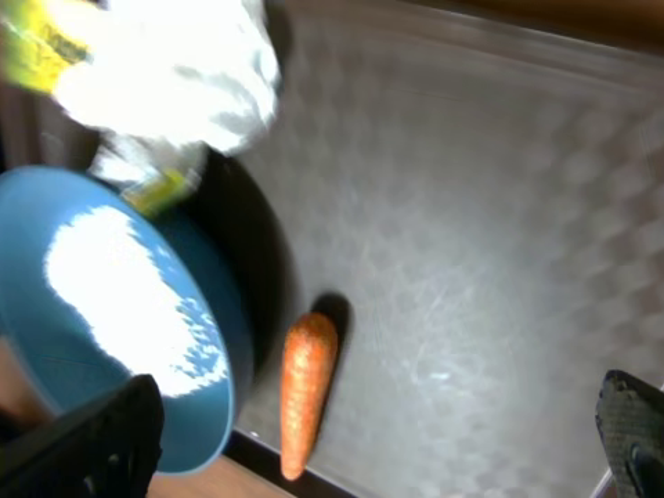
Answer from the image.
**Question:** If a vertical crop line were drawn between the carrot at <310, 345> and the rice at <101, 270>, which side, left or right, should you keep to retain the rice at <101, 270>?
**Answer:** left

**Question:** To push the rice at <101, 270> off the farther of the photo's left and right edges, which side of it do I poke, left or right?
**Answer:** left

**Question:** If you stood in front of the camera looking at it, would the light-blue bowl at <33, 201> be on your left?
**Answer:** no

